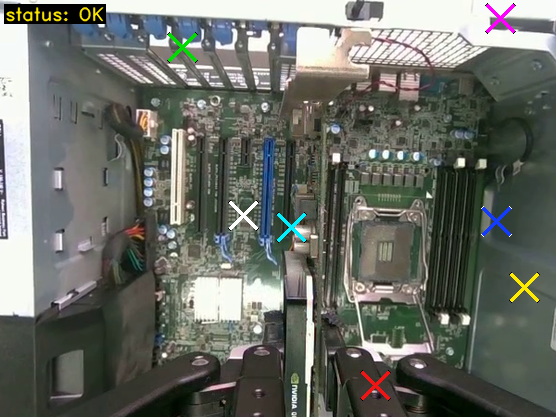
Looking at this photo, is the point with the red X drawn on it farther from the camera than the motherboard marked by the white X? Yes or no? no
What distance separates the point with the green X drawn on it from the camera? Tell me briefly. 22.8 centimetres or so.
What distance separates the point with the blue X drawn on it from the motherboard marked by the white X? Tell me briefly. It's about 23.3 centimetres.
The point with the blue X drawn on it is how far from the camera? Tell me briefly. Depth: 32.9 centimetres.
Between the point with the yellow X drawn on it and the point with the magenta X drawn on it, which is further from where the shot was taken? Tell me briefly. Probably the point with the yellow X drawn on it.
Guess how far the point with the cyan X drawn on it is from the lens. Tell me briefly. Its depth is about 34.4 centimetres.
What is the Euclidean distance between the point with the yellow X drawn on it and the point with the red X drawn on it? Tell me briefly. 26.3 centimetres
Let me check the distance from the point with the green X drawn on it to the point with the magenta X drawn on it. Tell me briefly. Straight line: 18.6 centimetres.
